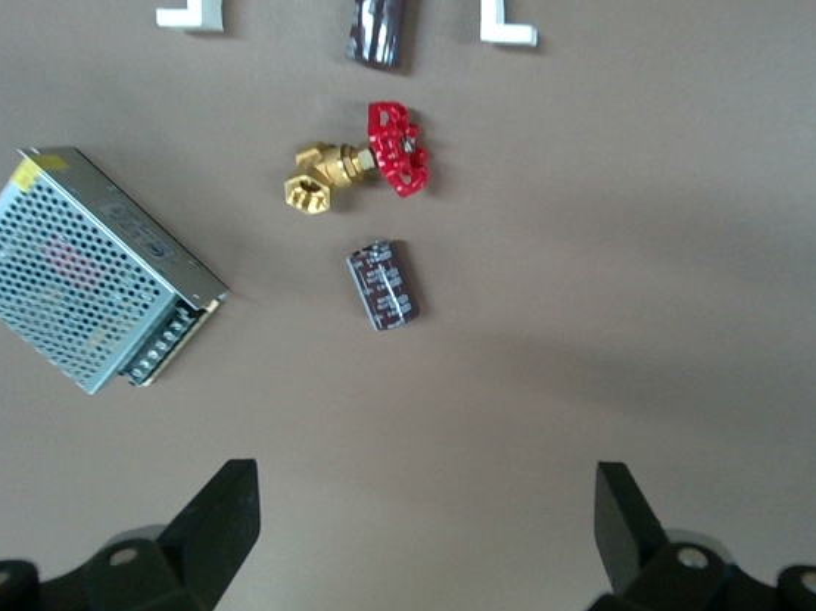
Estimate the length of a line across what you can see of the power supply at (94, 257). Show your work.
Actual size ≈ 11.1 cm
Edges: (23, 339), (139, 206)
Size in pixels = √((139 - 23)² + (339 - 206)²) = 176 px
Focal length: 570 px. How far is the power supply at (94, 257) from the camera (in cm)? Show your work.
Distance = focal length · actual size / size in pixels = 570 · 11.1 / 176 = 35.9 cm
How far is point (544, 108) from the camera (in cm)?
31.4
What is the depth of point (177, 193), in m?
0.350
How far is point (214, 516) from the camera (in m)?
0.124
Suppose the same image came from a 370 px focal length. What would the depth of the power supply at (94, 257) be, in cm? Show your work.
Distance = focal length · actual size / size in pixels = 370 · 11.1 / 176 = 23.3 cm
